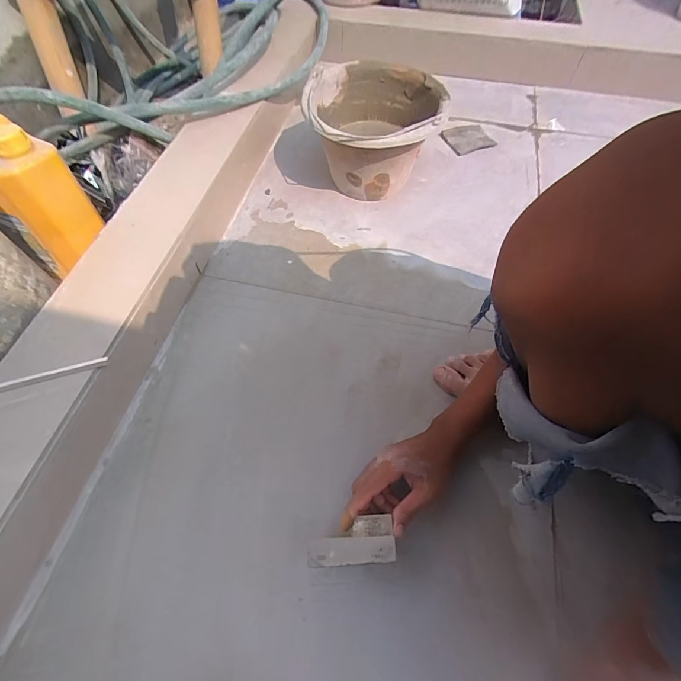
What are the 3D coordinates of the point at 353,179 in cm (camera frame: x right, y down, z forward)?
(2.4, -30.2, 70.1)

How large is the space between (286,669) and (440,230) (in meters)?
0.702

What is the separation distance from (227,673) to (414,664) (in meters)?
0.199

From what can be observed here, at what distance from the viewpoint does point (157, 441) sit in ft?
1.677

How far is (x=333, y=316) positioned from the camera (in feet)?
2.041

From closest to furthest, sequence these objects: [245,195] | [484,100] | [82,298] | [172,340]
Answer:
[82,298], [172,340], [245,195], [484,100]

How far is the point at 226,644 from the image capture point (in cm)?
40.3

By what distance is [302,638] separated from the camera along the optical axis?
40.9cm

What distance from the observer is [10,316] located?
0.475 metres

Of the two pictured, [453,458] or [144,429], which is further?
[144,429]

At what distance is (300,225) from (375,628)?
635 millimetres

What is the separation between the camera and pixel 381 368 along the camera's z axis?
0.578 meters

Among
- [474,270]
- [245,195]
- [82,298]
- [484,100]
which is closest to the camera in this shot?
[82,298]

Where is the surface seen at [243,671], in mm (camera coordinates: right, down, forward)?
(-102, 350, 394)

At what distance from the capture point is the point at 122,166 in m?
0.687

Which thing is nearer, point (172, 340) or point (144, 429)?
point (144, 429)

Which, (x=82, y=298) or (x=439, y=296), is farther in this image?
(x=439, y=296)

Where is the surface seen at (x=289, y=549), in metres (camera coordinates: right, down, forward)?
(-0.062, 0.252, 0.451)

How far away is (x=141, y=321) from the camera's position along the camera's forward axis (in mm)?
533

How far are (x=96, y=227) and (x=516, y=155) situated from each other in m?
0.855

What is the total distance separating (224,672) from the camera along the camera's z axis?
1.288 ft

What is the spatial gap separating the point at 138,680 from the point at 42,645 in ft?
0.367
